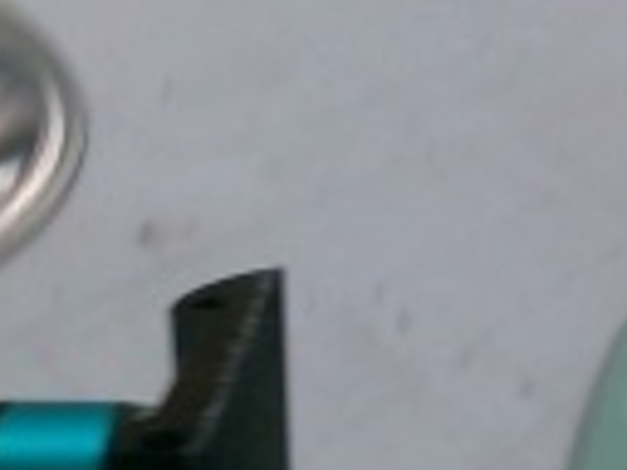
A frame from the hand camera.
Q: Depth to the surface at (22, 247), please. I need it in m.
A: Looks like 0.229 m.
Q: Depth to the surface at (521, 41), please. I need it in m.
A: Looks like 0.355 m.
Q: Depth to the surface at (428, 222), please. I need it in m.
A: Looks like 0.266 m.
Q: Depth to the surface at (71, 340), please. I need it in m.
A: Looks like 0.212 m.
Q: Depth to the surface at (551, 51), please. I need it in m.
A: Looks like 0.356 m.
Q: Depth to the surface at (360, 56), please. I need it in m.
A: Looks like 0.324 m.
